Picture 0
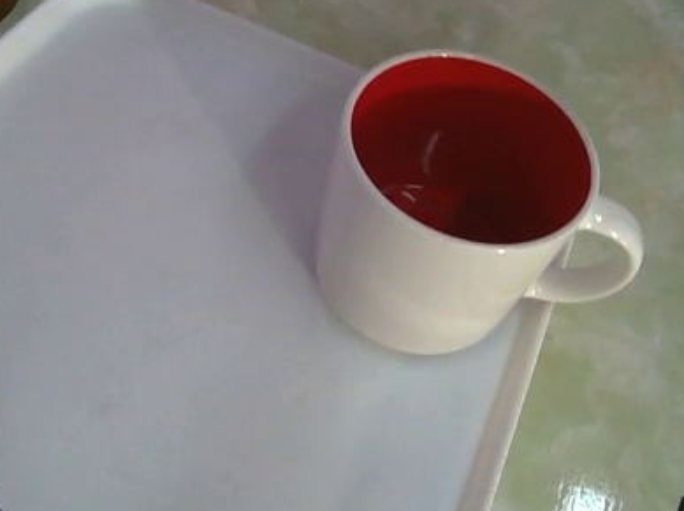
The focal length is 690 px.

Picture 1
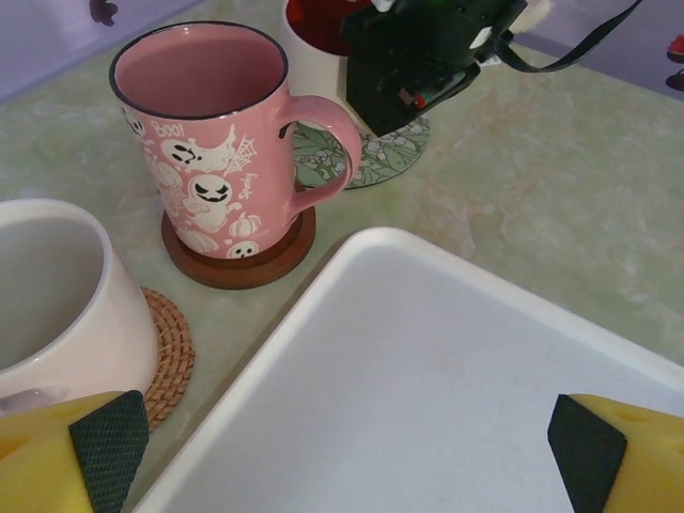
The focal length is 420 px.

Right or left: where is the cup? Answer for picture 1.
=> left
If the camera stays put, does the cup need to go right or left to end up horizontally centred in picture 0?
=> left
